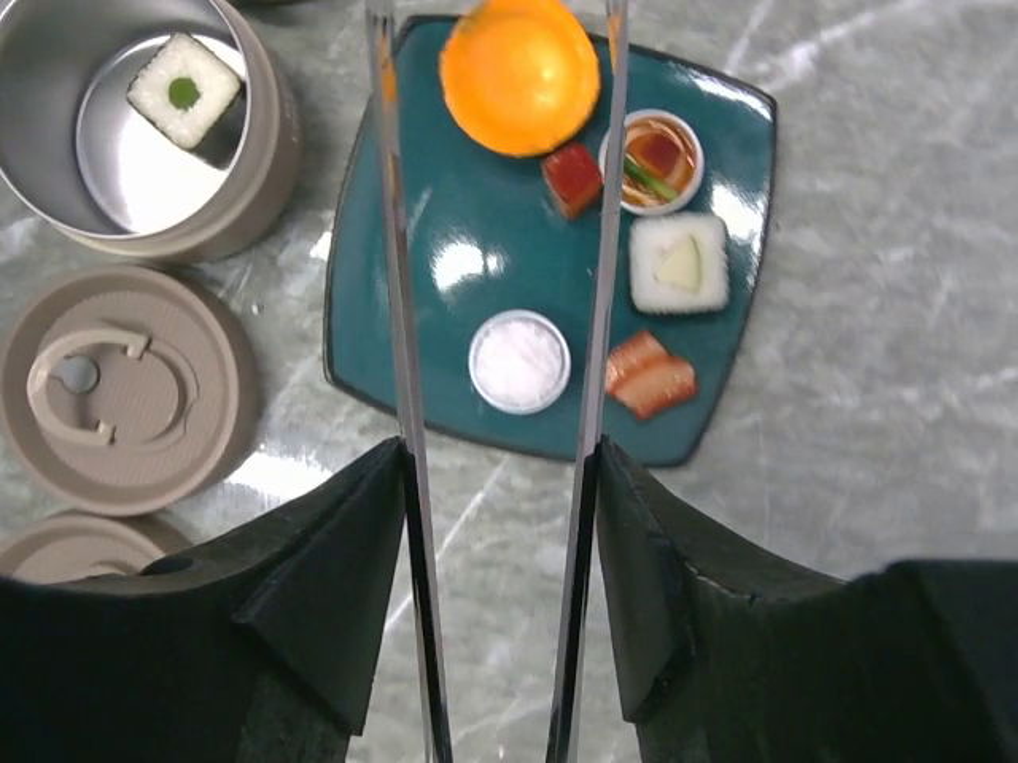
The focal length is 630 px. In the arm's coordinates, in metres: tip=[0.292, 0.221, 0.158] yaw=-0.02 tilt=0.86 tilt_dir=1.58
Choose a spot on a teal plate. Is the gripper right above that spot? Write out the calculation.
Teal plate: pixel (493, 250)
Going straight down, the gripper lands at: (523, 415)
Gap right in the image ≈ -0.013 m
Gap up in the image ≈ 0.075 m
Image right, in the arm's axes = (cos(yaw), sin(yaw)) = (cos(-0.02), sin(-0.02)) = (1.000, -0.020)
Image up, in the arm's axes = (-sin(yaw), cos(yaw)) = (0.020, 1.000)
Move = gap right × image right + gap up × image up = -0.013 × (1.000, -0.020) + 0.075 × (0.020, 1.000) = (-0.011, 0.075) m
Target = tip + move = (0.292, 0.221) + (-0.011, 0.075) = (0.281, 0.296) m
Length of the move = √((-0.011)² + 0.075²) = 0.076 m
Lined up (within 0.02 m)? 0.076 ≥ 0.02, so no
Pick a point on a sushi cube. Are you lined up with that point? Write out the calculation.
Sushi cube: pixel (676, 250)
Going straight down, the gripper lands at: (523, 415)
Gap right in the image ≈ 0.065 m
Gap up in the image ≈ 0.070 m
Image right, in the arm's axes = (cos(yaw), sin(yaw)) = (cos(-0.02), sin(-0.02)) = (1.000, -0.020)
Image up, in the arm's axes = (-sin(yaw), cos(yaw)) = (0.020, 1.000)
Move = gap right × image right + gap up × image up = 0.065 × (1.000, -0.020) + 0.070 × (0.020, 1.000) = (0.066, 0.069) m
Target = tip + move = (0.292, 0.221) + (0.066, 0.069) = (0.358, 0.290) m
Length of the move = √(0.066² + 0.069²) = 0.095 m
Lined up (within 0.02 m)? 0.095 ≥ 0.02, so no
